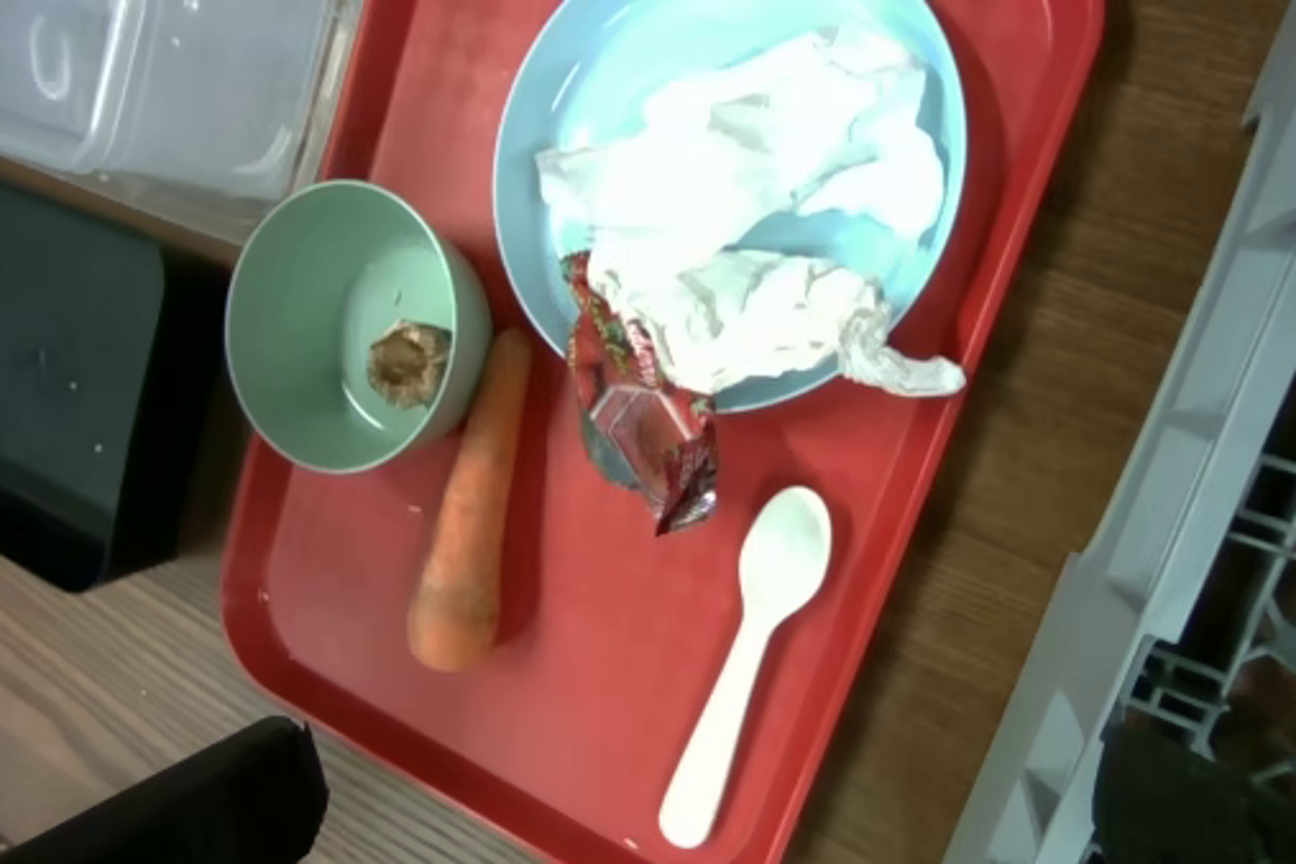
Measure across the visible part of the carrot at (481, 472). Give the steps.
Physical span ≈ 14.2 cm
Edges: (443, 667), (510, 332)
Span in pixels = √((510 - 443)² + (667 - 332)²) = 342 px
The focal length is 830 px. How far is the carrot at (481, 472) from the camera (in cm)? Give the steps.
Distance = focal length × physical span / span in pixels = 830 × 14.2 / 342 = 34.5 cm
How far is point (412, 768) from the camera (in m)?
0.38
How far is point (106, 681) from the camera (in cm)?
46.0
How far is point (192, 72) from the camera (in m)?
0.33
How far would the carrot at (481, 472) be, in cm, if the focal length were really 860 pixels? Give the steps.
Distance = focal length × physical span / span in pixels = 860 × 14.2 / 342 = 35.7 cm
